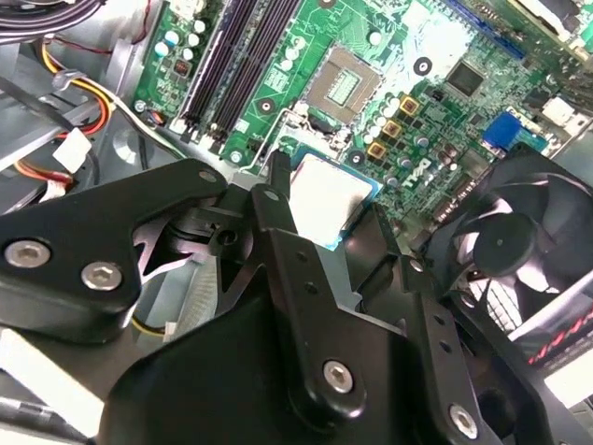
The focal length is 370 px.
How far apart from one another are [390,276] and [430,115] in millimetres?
174

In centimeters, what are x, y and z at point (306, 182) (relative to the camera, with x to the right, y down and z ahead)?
(0.4, -1.6, 14.6)

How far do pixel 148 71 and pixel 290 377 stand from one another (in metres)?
0.23

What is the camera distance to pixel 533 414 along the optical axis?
0.283 feet

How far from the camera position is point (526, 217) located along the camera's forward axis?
18.8cm

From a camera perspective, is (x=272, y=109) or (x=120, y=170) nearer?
(x=272, y=109)

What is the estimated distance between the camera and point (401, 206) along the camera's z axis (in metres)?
0.29

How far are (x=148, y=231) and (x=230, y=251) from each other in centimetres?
2.9

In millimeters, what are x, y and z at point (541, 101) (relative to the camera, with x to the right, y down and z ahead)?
(162, -80, 242)

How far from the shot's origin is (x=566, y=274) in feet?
0.52

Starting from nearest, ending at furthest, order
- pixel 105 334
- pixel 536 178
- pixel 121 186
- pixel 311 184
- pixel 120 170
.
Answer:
pixel 105 334
pixel 121 186
pixel 311 184
pixel 536 178
pixel 120 170

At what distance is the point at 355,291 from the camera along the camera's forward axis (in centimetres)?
13.5

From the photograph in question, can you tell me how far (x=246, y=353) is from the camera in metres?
0.07

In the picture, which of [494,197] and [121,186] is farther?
[494,197]

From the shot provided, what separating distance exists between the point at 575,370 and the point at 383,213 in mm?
108

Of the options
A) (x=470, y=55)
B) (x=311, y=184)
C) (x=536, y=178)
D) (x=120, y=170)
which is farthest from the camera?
(x=120, y=170)

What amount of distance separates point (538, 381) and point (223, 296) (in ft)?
0.28

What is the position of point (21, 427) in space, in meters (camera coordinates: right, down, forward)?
(-0.132, 0.099, 0.177)

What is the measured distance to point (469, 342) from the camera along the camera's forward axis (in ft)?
0.36

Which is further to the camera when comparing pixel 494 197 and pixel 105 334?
pixel 494 197

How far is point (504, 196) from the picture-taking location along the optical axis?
0.21 m

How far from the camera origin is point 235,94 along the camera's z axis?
242 mm

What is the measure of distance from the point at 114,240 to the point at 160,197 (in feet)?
0.07
